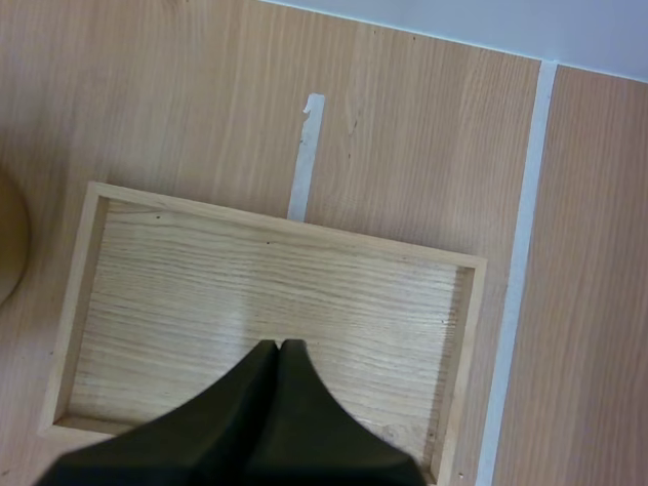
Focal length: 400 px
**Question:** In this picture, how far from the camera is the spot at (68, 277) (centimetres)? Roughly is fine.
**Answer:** 27 centimetres

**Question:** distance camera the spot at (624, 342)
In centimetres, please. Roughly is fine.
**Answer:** 29 centimetres

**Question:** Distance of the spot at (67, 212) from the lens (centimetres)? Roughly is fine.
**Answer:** 27 centimetres

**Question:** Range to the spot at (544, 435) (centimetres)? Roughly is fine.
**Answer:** 29 centimetres

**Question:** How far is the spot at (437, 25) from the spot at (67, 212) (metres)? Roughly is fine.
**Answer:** 0.29 metres

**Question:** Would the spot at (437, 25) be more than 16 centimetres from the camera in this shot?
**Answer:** Yes

